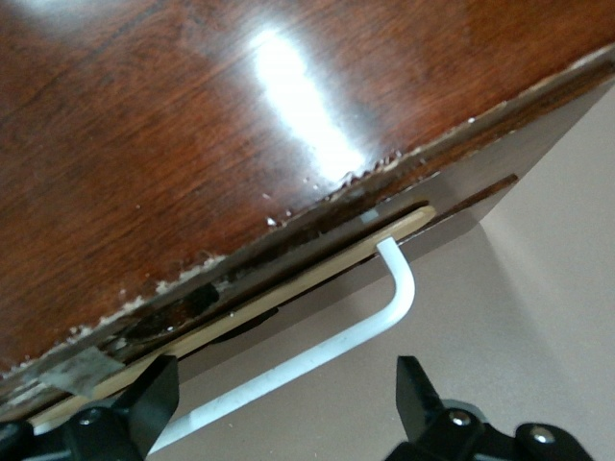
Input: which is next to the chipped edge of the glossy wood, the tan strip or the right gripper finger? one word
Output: Strip
Input: How far apart are the spot at pixel <81, 444> and the bar at <262, 382> in real space, point to point (mm)?
Output: 61 mm
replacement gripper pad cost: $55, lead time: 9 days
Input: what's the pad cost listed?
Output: $55
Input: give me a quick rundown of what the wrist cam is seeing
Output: A glossy reddish-brown wood surface with a rough, chipped edge runs diagonally across the top, with a bright light reflection on it. Below the edge there's a light tan wooden strip and a curved white rod against a plain beige-grey background. Two black gripper fingers poke in at the bottom.
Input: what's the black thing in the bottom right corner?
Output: a gripper finger
